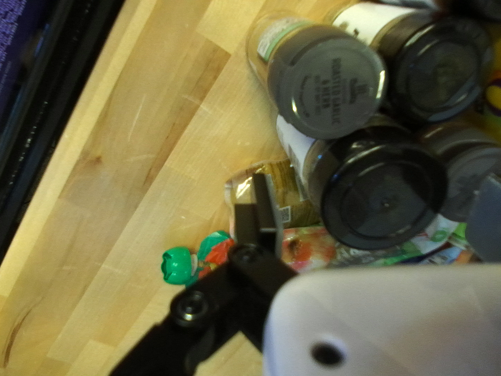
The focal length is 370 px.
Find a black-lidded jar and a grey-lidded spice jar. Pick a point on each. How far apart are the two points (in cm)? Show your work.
Black-lidded jar: at (372, 177), depth ≈ 14.7 cm
Grey-lidded spice jar: at (319, 69), depth ≈ 13.9 cm
Offset in the image plane ≈ 4.7 cm
Depth offset = 14.7 - 13.9 = 0.8 cm
Straight-line distance = √(offset in the image plane² + depth offset²) = √(4.7² + 0.8²) = 4.8 cm
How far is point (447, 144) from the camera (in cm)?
16.7
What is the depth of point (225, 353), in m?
0.388
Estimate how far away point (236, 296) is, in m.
0.108
